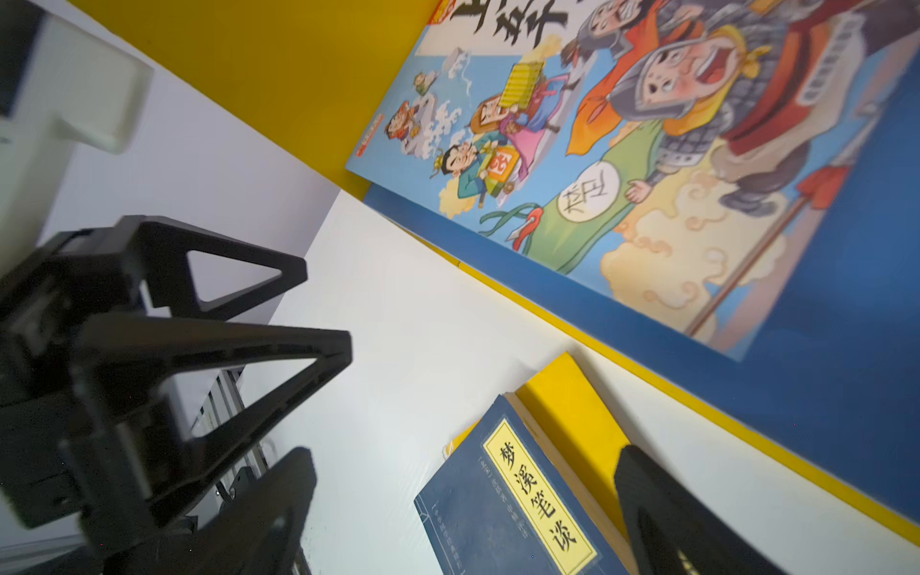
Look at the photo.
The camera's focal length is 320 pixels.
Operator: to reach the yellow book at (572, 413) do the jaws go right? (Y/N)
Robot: Y
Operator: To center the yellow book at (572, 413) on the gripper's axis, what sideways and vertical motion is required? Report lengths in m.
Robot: right 0.085m, down 0.106m
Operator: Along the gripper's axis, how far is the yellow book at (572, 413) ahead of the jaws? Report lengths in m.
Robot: 0.117m
